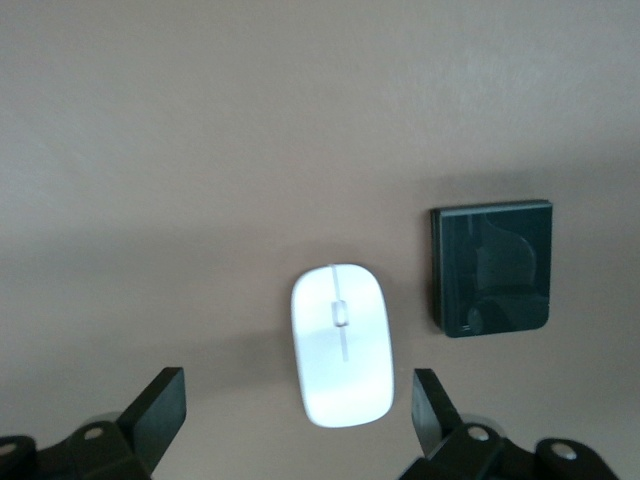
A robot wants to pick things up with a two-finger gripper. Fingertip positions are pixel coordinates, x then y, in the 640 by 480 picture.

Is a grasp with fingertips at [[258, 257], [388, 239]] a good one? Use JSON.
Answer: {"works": false, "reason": "misses"}

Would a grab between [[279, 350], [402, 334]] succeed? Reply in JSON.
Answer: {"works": true}

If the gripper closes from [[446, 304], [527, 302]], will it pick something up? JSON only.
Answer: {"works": false, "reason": "too_narrow"}

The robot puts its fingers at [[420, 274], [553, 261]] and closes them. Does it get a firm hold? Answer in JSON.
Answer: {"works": true}

